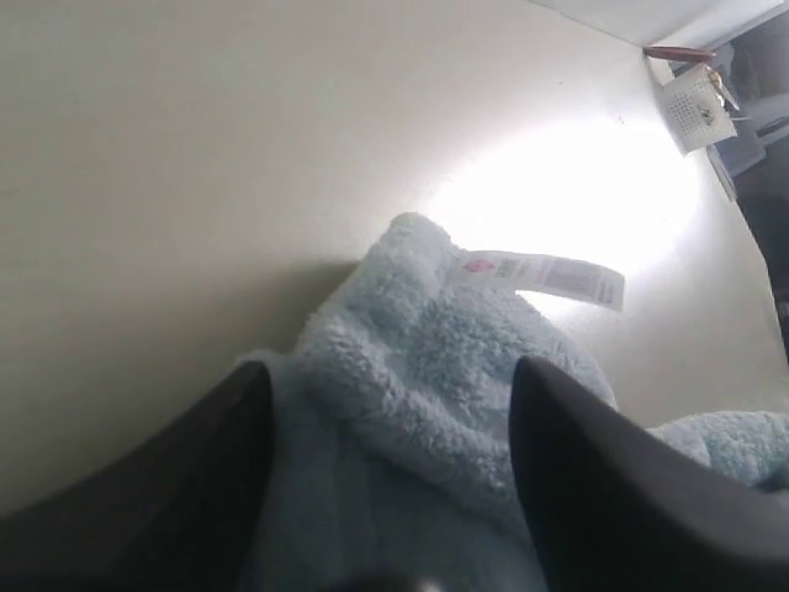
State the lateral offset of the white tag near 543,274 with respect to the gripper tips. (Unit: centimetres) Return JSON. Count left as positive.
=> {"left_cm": -3.9}
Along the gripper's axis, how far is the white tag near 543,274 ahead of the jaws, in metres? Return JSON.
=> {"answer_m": 0.052}
